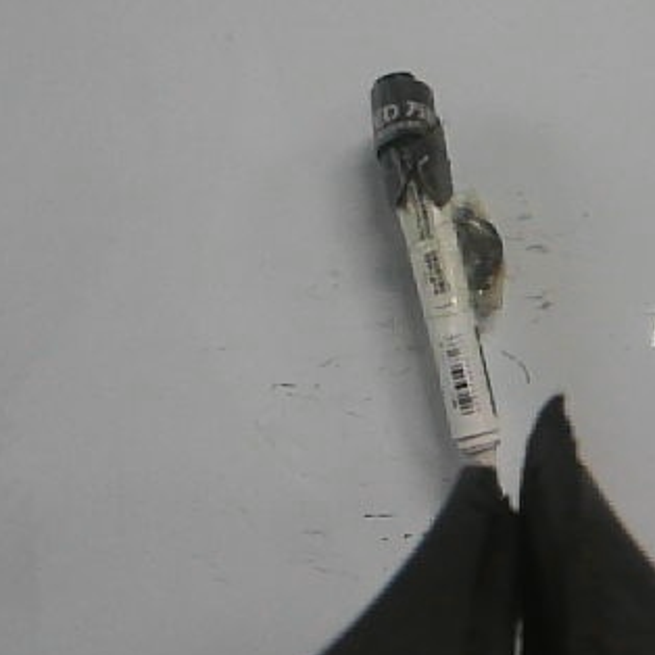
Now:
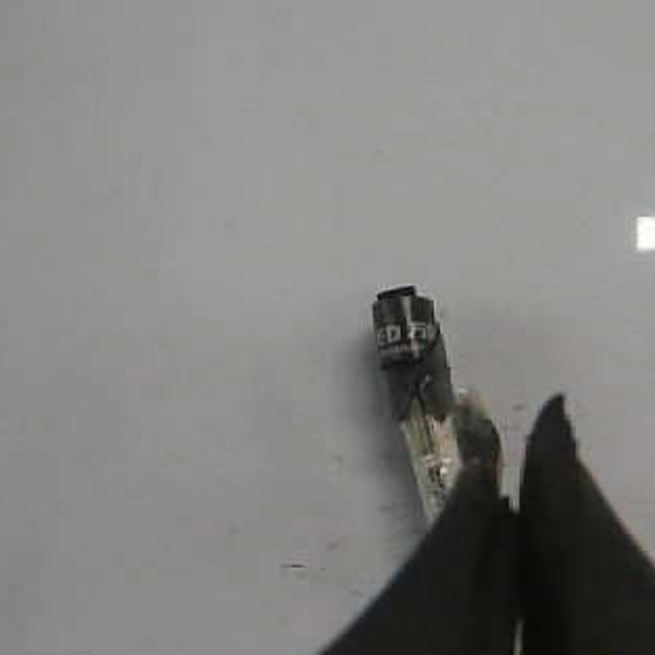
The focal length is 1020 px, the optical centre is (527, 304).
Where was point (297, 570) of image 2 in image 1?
[287, 390]
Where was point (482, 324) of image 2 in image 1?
[485, 131]
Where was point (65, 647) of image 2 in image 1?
[38, 474]
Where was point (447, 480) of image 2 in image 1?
[445, 267]
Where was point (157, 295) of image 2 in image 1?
[151, 107]
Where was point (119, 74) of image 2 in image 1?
out of view
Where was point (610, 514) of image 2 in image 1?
on the gripper
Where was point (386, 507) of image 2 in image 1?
[383, 323]
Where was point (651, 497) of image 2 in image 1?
out of view
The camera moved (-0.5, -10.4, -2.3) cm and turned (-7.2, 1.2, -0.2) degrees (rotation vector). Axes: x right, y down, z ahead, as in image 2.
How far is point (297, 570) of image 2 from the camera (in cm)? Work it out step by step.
In image 1: (287, 390)
Lens distortion: small
With the camera's turn undone = (287, 390) rotated by (7.2, -1.2, 0.2) degrees = (265, 261)
Shift in y = 261 − 570 = -309 px
Pixels from centre = 261 − 304 = -43 px
Depth = (focal length × move down − pixels from centre × move ahead) ÷ shift = (1020 × (-10.4) − (-43) × (-2.3)) ÷ (-309) = (-10608 − 98.9) ÷ (-309) = -10706.9 ÷ (-309) = 34.7 cm
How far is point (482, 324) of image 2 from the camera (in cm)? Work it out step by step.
In image 1: (485, 131)
Lens distortion: small
With the camera's turn undone = (485, 131) rotated by (7.2, -1.2, 0.2) degrees = (463, -5)
Shift in y = -5 − 324 = -329 px
Pixels from centre = -5 − 304 = -309 px
Depth = (focal length × move down − pixels from centre × move ahead) ÷ shift = (1020 × (-10.4) − (-309) × (-2.3)) ÷ (-329) = (-10608 − 710.7) ÷ (-329) = -11318.7 ÷ (-329) = 34.4 cm
